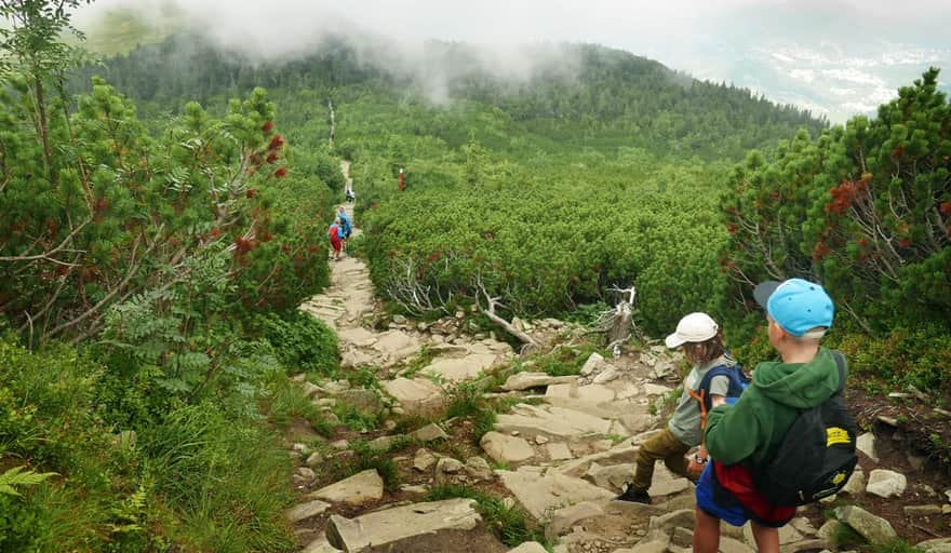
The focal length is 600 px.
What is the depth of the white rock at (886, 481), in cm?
407.0
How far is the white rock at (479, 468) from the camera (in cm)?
507.4
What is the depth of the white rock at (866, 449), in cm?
460.5
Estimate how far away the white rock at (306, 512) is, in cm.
409.8
